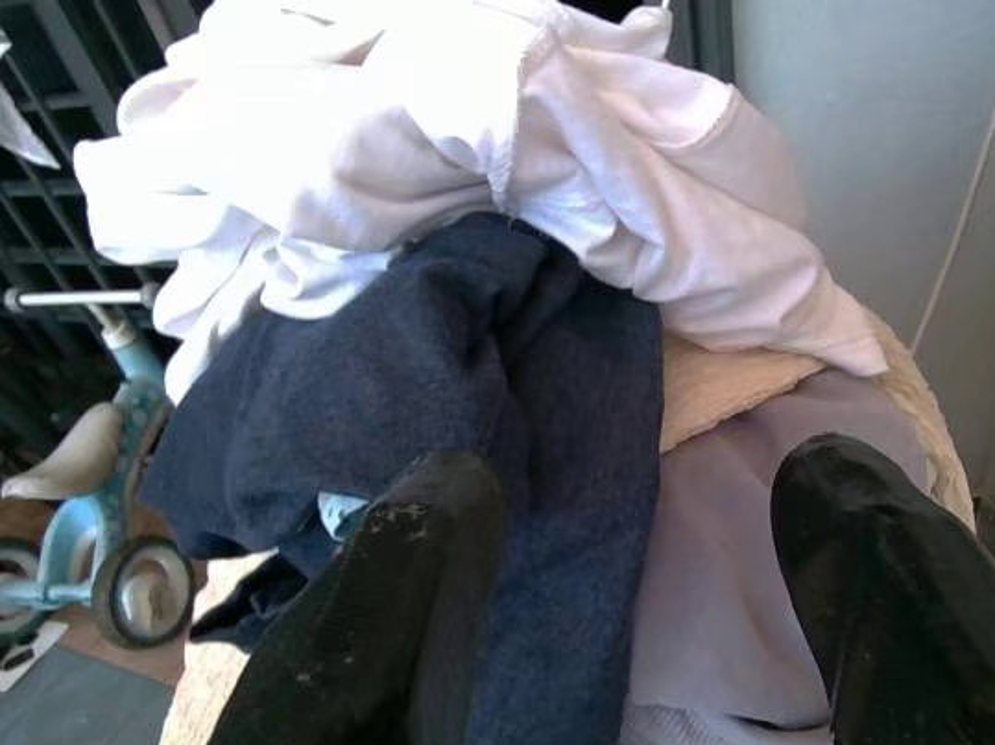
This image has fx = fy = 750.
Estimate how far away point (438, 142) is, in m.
0.18
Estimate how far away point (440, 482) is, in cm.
8.4
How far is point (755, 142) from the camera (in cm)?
23.8
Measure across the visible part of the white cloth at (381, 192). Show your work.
Real size ≈ 25.1 cm
Opposite edges: (88, 202), (793, 180)
Apparent size = √((793 - 88)² + (202 - 180)²) = 705 px
